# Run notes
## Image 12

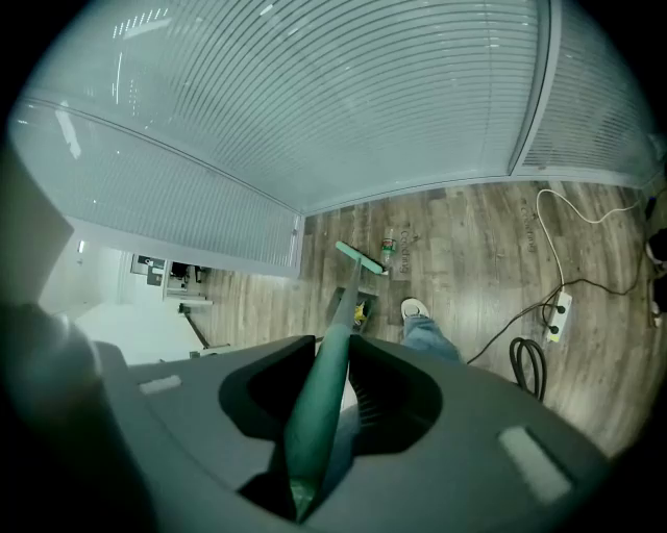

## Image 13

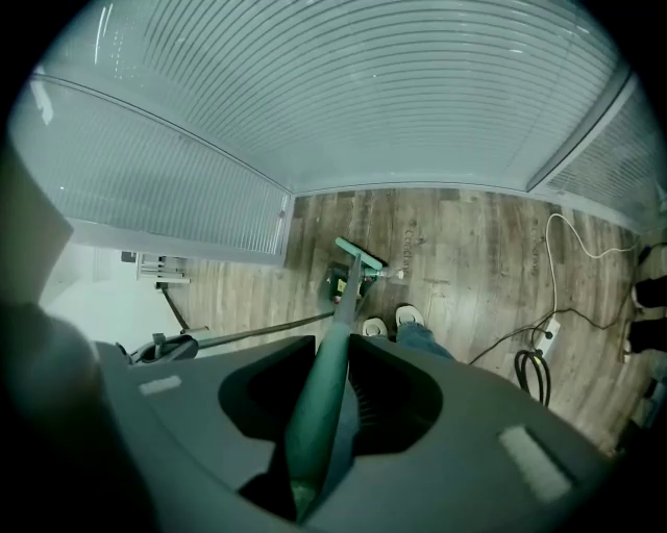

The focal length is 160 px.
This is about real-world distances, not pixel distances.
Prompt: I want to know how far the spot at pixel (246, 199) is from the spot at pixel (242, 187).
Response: 6.5 cm

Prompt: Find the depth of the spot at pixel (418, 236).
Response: 62.9 cm

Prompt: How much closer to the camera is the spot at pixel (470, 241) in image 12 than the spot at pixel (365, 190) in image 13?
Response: 20.3 cm

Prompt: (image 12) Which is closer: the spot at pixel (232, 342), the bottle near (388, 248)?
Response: The bottle near (388, 248)

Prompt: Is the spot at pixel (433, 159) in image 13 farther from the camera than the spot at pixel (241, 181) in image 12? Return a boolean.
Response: False

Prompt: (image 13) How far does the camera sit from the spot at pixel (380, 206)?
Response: 71.5 cm

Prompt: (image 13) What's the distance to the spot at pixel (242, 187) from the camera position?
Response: 66.1 cm

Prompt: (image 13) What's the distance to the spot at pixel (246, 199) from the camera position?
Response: 69.4 cm

